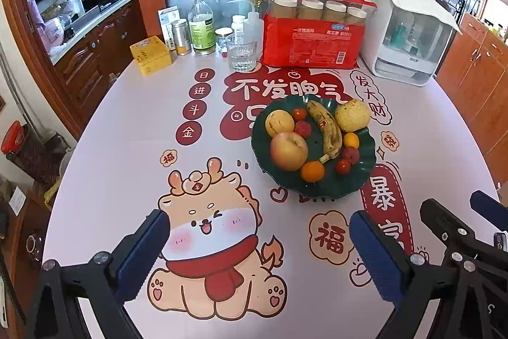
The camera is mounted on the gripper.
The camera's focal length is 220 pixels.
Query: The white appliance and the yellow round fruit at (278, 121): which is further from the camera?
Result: the white appliance
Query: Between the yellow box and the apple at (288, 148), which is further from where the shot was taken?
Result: the yellow box
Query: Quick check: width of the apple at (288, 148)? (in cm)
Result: 5.9 cm
